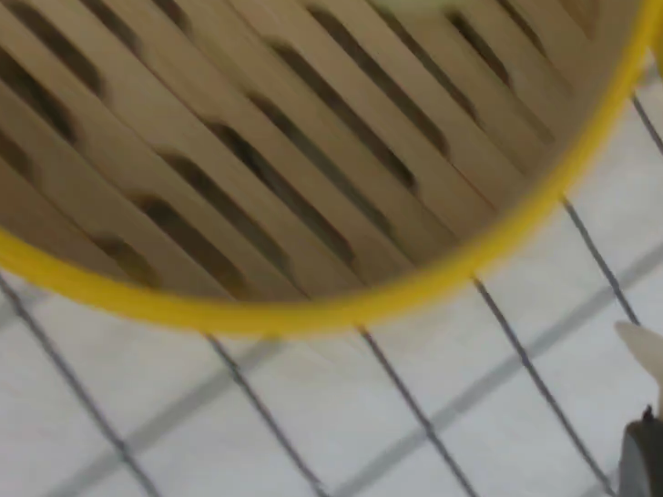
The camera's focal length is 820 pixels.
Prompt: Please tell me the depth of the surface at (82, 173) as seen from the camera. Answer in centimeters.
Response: Approximately 22 cm.

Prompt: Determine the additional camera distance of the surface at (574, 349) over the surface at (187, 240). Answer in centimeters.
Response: The surface at (574, 349) is 4 cm farther back.

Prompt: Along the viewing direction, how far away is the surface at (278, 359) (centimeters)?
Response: Its depth is about 25 cm.

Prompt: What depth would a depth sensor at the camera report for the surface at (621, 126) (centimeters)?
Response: Somewhere near 27 cm.

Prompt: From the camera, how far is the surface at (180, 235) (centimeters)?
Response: About 22 cm from the camera.

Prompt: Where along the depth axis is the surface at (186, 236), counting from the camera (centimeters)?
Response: It's 22 cm away.

